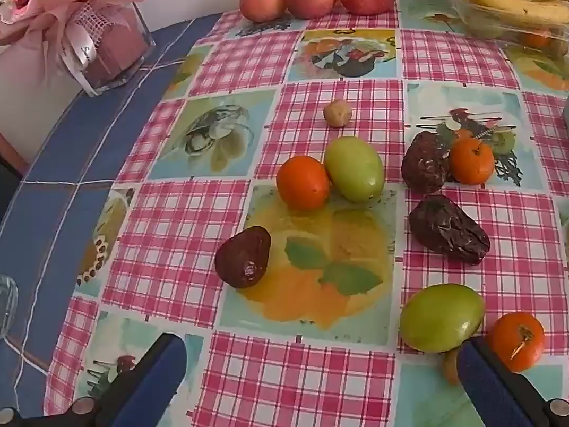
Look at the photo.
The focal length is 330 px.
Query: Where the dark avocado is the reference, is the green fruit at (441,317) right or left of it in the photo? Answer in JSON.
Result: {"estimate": "right"}
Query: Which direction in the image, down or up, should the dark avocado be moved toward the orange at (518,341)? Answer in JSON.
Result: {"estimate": "down"}
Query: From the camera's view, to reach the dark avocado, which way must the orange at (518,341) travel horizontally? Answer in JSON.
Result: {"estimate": "left"}
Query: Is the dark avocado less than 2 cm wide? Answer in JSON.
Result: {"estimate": false}
